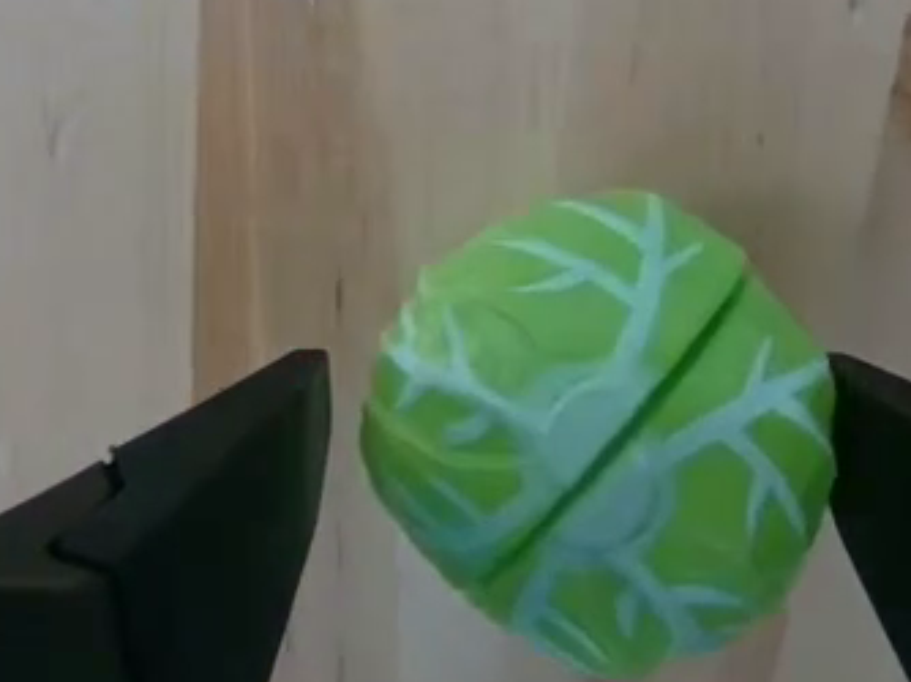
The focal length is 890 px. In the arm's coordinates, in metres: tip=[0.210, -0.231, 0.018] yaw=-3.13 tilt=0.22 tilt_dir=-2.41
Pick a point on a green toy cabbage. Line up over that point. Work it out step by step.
Green toy cabbage: pixel (601, 432)
Going straight down, the gripper lands at: (575, 389)
Offset right in the picture ≈ -0.004 m
Offset up in the picture ≈ 0.005 m (as if seen from straight overhead; perspective puts the point's pixel below the landing spot)
Picture right, in the arm's axes = (cos(yaw), sin(yaw)) = (cos(-3.13), sin(-3.13)) = (-1.000, -0.012)
Picture up, in the arm's axes = (-sin(yaw), cos(yaw)) = (0.012, -1.000)
Move = offset right × picture right + offset up × picture up = -0.004 × (-1.000, -0.012) + 0.005 × (0.012, -1.000) = (0.004, -0.005) m
Goal = tip + move = (0.210, -0.231) + (0.004, -0.005) = (0.214, -0.236) m
Length of the move = √(0.004² + (-0.005)²) = 0.006 m
Lined up before moving (within 0.02 m)? 0.006 < 0.02, so yes
